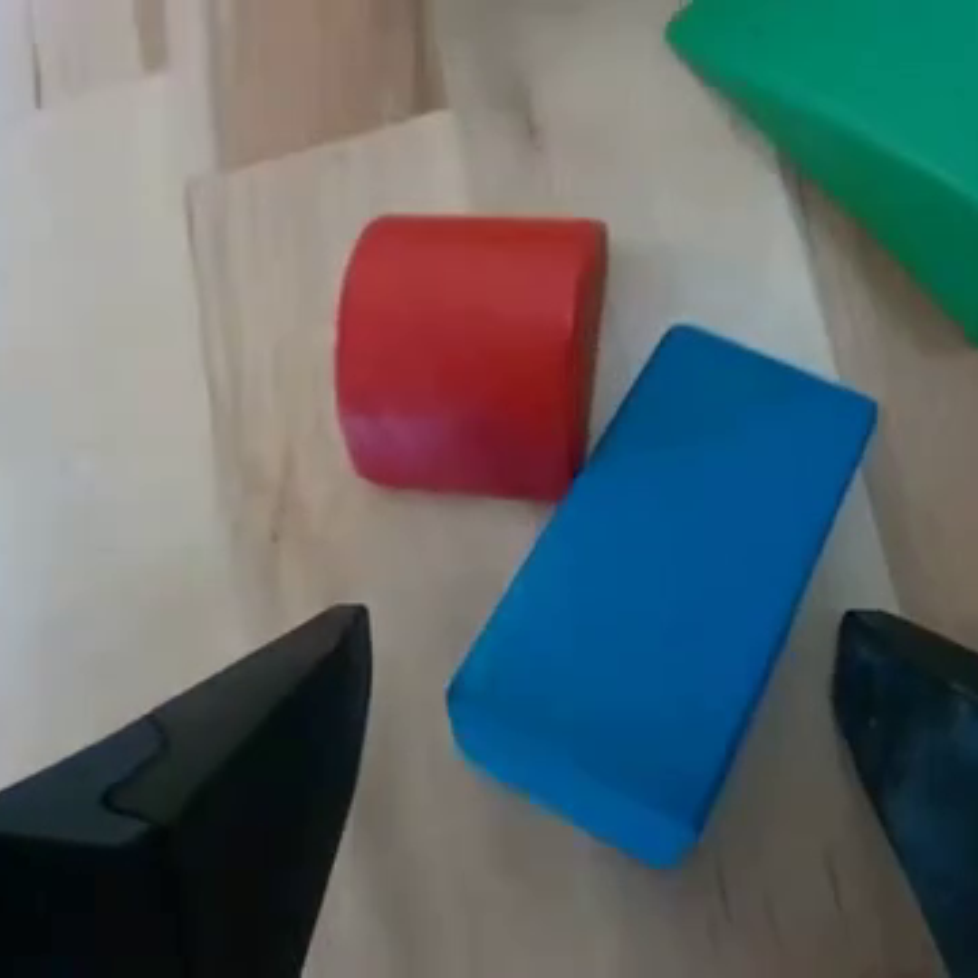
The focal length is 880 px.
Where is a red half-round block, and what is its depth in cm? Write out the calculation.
Position in the image: (468, 357)
Opposite edges: (450, 493), (478, 218)
Size in pixels = sqrt((478 - 450)^2 + (493 - 218)^2) = 276 px
Real size: about 3.5 cm
Depth = focal length * real size / size in pixels = 880 * 3.5 / 276 = 11.2 cm
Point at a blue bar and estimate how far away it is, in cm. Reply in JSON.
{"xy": [666, 623], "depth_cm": 9.9}
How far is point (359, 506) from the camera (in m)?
0.123
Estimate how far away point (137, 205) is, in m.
0.138
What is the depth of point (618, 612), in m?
0.100
